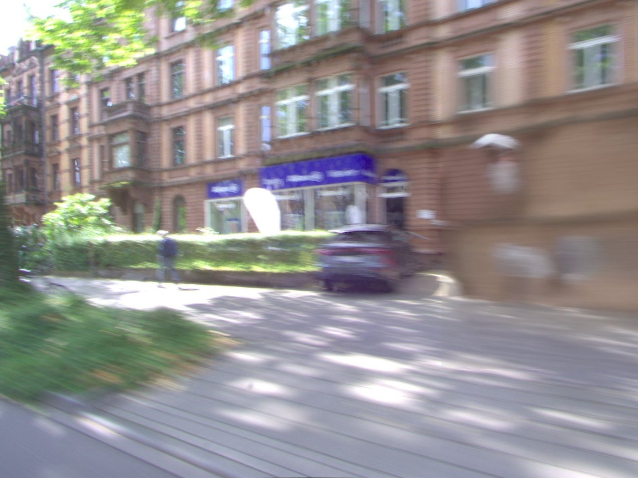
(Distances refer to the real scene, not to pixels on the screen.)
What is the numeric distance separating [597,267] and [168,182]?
20.9 m

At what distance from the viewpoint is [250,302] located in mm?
8812

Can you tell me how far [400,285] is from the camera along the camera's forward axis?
36.0ft

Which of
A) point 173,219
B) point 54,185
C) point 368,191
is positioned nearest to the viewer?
point 368,191

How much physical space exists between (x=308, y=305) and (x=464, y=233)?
9.20 meters

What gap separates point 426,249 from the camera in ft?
49.8

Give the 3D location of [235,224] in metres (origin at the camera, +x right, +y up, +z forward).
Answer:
(-4.47, 0.71, 20.77)

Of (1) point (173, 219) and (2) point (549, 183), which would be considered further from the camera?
(1) point (173, 219)

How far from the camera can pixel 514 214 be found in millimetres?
14530

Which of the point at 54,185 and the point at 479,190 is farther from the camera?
the point at 54,185

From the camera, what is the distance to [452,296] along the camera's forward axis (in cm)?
909

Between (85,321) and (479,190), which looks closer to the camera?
(85,321)

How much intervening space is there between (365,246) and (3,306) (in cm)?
709

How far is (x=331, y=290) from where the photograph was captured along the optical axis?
10310 millimetres

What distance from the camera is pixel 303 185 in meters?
16.3

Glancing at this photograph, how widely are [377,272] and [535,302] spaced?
131 inches

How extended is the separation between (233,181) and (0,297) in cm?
1408

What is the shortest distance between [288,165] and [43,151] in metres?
24.0

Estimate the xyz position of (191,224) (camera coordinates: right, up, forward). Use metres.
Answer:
(-7.16, 0.76, 21.89)

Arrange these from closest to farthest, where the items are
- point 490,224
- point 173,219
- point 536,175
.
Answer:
point 536,175 < point 490,224 < point 173,219

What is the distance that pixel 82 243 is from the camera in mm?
16805

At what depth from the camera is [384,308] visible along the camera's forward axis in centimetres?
793

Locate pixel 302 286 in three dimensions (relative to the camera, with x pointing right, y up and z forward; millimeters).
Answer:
(-482, -1324, 11281)
